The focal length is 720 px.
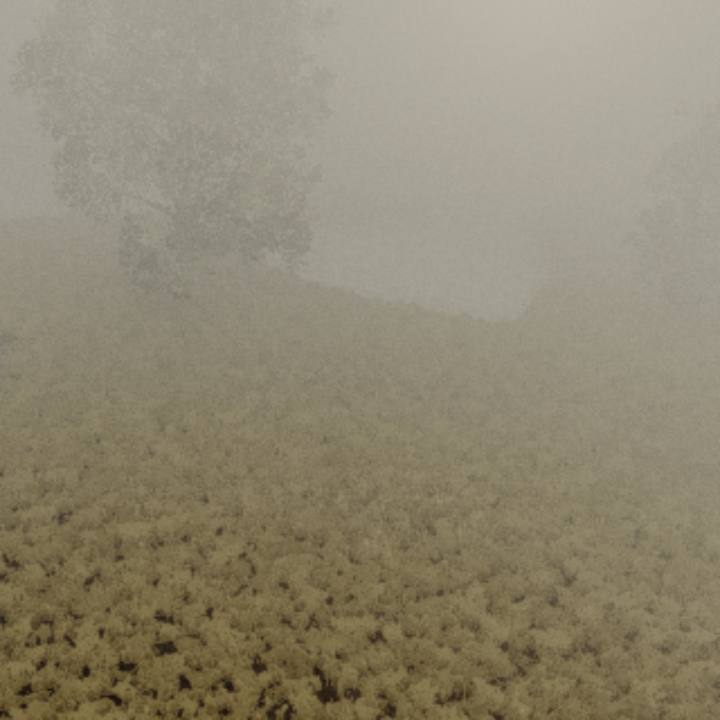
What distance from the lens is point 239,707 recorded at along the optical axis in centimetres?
1146

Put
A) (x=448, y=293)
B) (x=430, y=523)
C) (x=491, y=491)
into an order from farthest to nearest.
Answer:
(x=448, y=293) → (x=491, y=491) → (x=430, y=523)

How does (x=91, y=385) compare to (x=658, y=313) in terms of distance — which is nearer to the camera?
(x=91, y=385)

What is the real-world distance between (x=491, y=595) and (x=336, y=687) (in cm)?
492

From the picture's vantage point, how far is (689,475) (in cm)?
2455

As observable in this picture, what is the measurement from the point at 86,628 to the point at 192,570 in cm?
344

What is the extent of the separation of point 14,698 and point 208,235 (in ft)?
80.9

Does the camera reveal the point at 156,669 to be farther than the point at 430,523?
No

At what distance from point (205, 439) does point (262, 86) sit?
72.0 feet

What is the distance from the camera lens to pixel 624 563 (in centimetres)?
1892

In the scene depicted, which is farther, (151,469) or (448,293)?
(448,293)

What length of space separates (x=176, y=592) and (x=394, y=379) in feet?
50.5

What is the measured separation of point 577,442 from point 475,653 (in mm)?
12275

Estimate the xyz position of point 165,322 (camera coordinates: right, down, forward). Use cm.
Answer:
(-863, -153, 3149)

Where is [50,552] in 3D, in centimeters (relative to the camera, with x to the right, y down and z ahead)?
(-705, 434, 1507)

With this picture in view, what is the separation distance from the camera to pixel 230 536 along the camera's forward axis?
16.8 metres

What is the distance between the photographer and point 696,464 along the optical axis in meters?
24.6

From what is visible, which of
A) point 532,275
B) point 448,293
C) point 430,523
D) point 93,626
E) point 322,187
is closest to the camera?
point 93,626

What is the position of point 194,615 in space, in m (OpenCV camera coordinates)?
(-3.37, 5.23, 13.79)

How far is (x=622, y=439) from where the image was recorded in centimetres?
2664

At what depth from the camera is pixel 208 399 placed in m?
24.6
